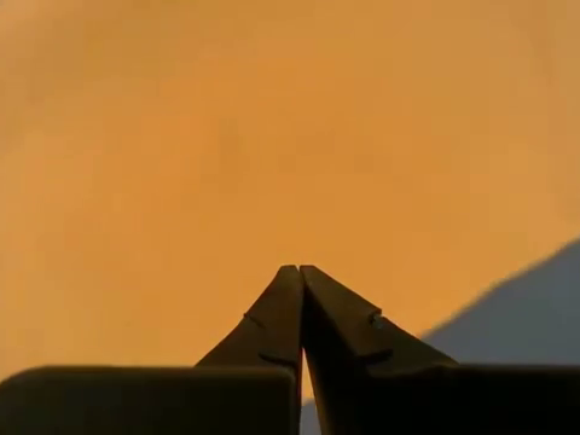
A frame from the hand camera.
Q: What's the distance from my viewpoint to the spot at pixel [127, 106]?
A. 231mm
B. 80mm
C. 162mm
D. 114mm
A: C
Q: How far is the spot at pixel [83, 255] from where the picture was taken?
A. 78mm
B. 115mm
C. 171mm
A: C
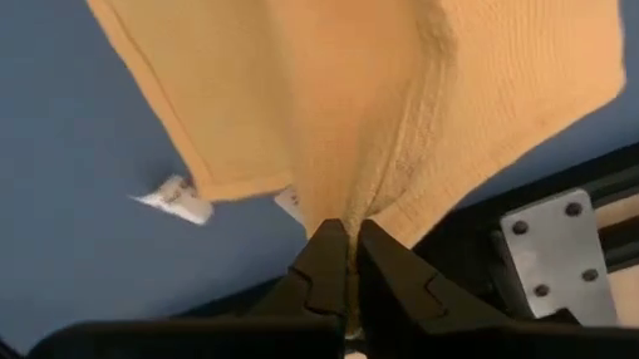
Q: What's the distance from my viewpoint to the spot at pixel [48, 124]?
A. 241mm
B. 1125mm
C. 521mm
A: A
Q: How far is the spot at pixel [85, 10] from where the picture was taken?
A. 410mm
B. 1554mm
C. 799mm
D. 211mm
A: D
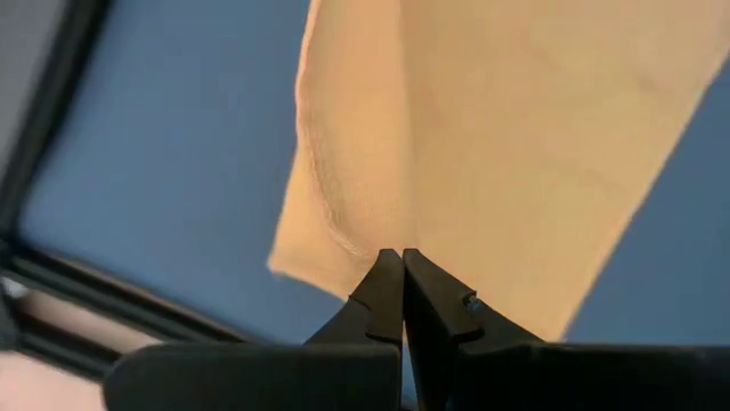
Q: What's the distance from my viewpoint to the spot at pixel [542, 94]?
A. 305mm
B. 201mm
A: A
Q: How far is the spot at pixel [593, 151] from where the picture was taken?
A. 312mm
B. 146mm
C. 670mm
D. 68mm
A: A
